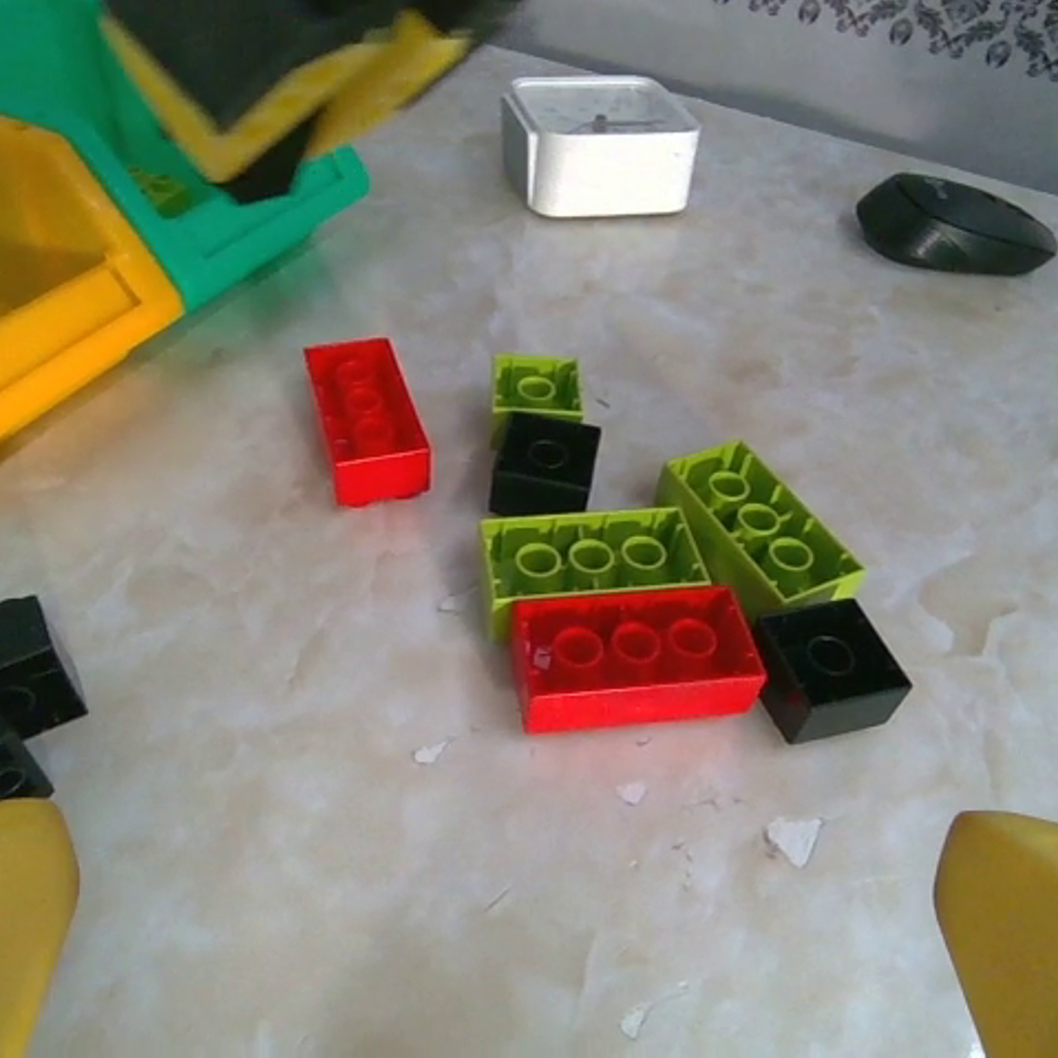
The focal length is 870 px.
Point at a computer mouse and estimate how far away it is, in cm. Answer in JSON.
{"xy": [955, 219], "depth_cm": 41.3}
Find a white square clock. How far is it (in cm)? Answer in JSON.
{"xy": [601, 146], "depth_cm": 41.3}
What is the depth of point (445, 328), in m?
0.368
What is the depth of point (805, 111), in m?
0.600
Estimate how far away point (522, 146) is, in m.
0.427
